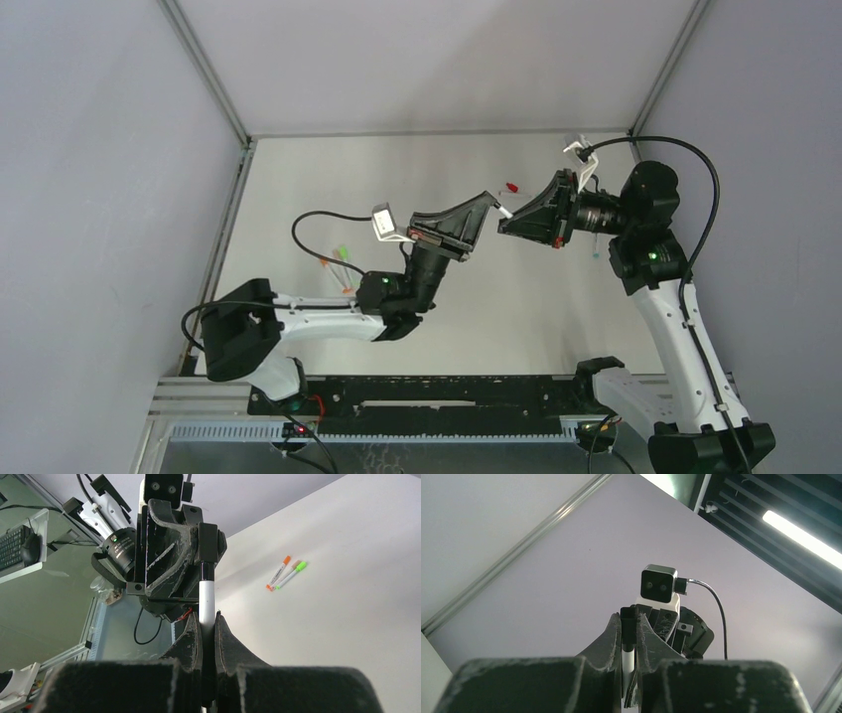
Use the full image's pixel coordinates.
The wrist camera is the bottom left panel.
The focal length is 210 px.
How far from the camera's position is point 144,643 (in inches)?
27.78

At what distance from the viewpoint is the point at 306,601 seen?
53.5 cm

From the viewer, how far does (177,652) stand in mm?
83

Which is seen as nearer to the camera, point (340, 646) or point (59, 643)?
point (340, 646)

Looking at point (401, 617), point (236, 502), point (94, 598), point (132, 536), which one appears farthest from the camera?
point (94, 598)

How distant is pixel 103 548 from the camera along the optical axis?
27.1 cm

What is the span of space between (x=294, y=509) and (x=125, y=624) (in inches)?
29.65

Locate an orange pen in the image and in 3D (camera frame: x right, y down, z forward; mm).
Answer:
(277, 573), at (192, -57, 621)

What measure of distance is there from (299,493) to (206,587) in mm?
882

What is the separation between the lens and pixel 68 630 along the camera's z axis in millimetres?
1613

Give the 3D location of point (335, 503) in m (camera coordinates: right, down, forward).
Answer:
(0.398, -0.288, 0.685)

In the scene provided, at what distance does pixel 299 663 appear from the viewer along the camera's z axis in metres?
0.46

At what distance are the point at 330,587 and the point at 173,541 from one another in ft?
1.60

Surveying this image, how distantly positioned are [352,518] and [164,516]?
2.108 feet

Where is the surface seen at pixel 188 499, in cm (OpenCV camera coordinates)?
(-2.9, -11.1, 25.4)

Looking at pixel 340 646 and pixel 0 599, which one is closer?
pixel 340 646

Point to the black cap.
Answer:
[207, 571]

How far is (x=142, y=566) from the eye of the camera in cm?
20.1

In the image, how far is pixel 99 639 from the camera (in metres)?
0.83
